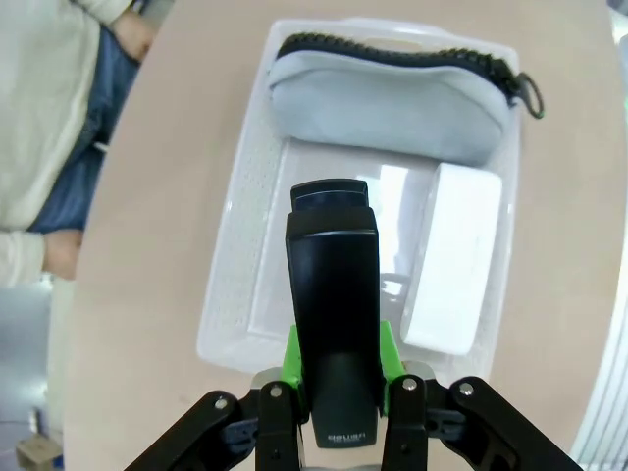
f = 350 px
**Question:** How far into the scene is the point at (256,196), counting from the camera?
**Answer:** About 30.6 cm.

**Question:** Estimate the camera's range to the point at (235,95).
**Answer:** About 35.7 cm.

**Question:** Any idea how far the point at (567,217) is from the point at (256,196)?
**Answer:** About 30.4 cm.

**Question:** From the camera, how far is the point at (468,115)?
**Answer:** About 23.3 cm.

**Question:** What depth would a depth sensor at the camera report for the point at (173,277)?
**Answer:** About 34.8 cm.

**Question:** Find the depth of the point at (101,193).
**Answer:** About 37.4 cm.

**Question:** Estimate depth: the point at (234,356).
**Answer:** About 28.3 cm.

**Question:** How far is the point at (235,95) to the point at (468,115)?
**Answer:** About 24.8 cm.

